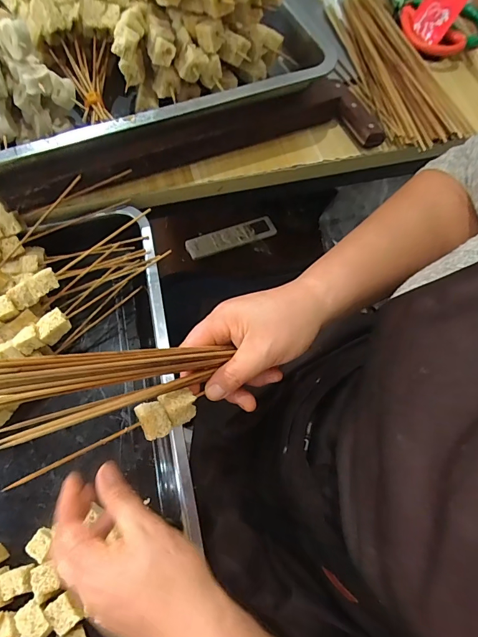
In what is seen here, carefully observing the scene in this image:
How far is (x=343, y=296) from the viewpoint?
1.071 ft

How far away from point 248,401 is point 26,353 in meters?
0.245

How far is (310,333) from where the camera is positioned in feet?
1.043

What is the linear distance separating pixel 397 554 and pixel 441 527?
0.047m

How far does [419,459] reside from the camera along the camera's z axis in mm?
244

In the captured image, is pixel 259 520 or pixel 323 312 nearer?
pixel 323 312

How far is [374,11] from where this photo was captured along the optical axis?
0.655m

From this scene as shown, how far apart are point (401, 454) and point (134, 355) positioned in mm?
191

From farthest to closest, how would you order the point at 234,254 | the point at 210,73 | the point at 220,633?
the point at 234,254, the point at 210,73, the point at 220,633

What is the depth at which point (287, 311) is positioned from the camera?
31.4 centimetres

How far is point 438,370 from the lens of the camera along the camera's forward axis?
24.8cm

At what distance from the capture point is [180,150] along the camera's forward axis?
1.542ft

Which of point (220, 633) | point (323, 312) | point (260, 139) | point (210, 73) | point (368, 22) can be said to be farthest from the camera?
point (368, 22)

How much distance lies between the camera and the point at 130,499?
0.862 ft

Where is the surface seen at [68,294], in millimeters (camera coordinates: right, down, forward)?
(-205, -26, 417)

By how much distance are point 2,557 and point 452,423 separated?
0.410m

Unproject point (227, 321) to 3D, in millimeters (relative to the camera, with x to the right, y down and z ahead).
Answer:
(-13, 5, 311)

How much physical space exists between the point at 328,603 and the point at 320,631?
29 mm

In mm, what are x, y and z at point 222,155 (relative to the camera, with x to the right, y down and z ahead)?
(-29, -207, 508)

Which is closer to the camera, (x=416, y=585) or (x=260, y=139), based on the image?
(x=416, y=585)

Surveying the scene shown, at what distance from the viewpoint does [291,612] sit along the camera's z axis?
394 millimetres

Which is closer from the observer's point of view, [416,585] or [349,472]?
[416,585]

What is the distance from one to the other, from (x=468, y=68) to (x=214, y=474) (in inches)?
27.54
